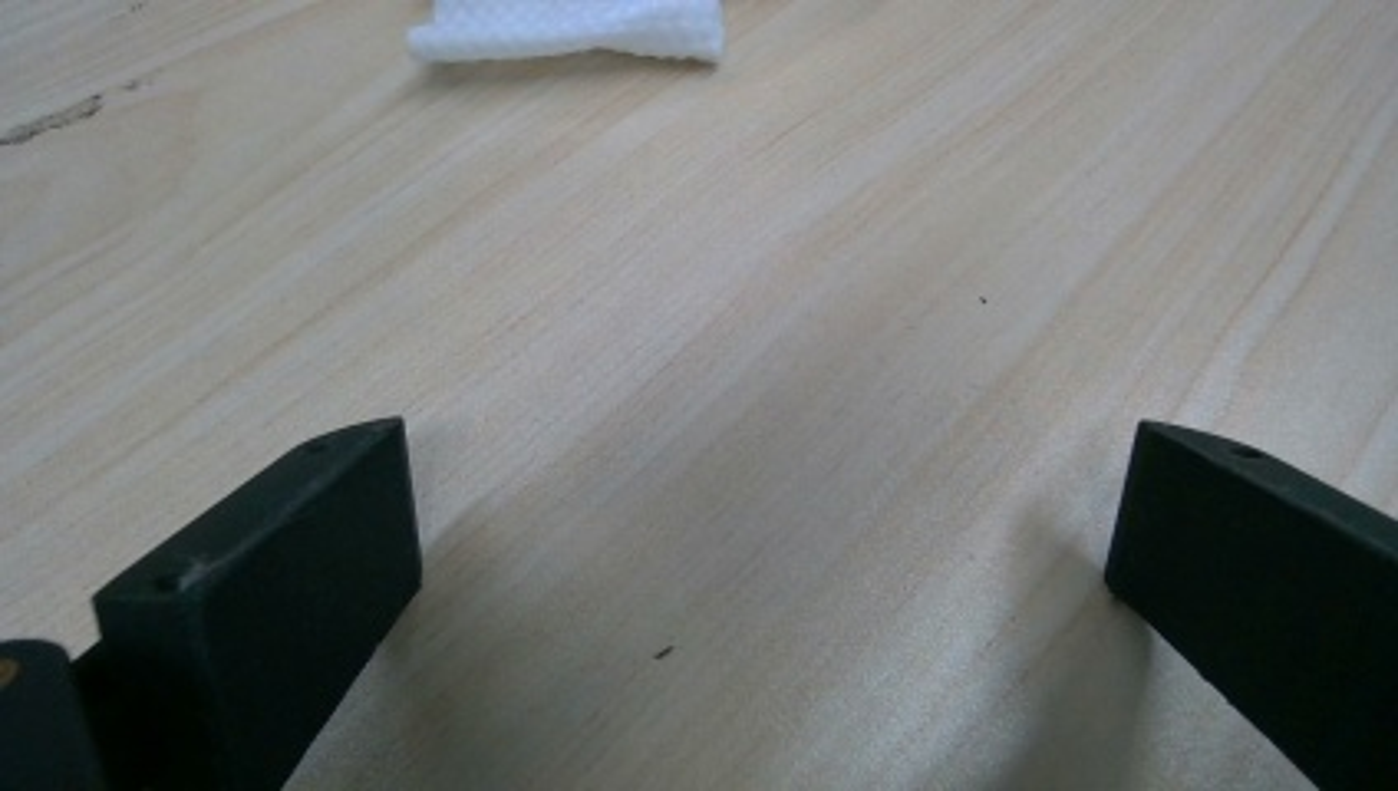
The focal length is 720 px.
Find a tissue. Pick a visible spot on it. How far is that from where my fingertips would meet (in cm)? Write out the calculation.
Where the fingertips would meet: at (764, 436), depth: about 11.2 cm
Tissue: at (568, 31), depth: about 13.1 cm
Ahead = object depth - fingertip depth = 13.1 - 11.2 = 1.9 cm
Right of the fingertips: about -3.4 cm
Down from the fingertips: about -7.4 cm
Straight-line distance = sqrt(ahead^2 + right^2 + down^2) = sqrt(1.9^2 + (-3.4)^2 + (-7.4)^2) = 8.4 cm
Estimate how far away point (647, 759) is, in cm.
8.7
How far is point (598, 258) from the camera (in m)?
0.121
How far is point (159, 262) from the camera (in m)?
0.120
